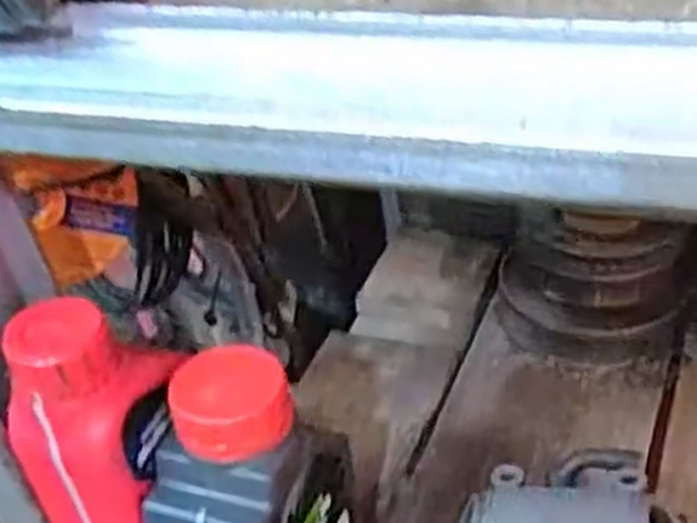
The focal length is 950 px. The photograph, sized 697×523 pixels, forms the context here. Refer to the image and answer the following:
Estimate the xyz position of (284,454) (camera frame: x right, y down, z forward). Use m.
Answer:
(-0.029, 0.088, 0.428)

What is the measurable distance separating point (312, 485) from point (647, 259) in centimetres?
30.4

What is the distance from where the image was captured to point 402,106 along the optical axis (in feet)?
0.811

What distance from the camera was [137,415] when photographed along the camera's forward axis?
0.436 meters

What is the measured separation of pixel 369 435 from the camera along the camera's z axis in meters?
0.643

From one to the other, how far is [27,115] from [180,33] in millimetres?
51

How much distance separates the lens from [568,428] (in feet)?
2.096

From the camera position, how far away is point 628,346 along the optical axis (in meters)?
0.688

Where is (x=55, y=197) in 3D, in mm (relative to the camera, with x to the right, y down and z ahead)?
(-142, -29, 485)

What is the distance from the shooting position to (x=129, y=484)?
431 millimetres

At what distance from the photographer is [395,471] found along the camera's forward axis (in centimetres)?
61.9

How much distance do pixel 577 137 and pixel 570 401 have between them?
0.460 metres

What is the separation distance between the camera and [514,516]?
1.507ft

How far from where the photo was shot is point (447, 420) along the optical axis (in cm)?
65.9

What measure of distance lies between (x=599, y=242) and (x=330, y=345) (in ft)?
0.701

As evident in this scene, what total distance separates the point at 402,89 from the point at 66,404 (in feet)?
0.753

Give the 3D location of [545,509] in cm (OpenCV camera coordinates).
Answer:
(9.9, 12.4, 46.1)

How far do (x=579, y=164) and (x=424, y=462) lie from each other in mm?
430
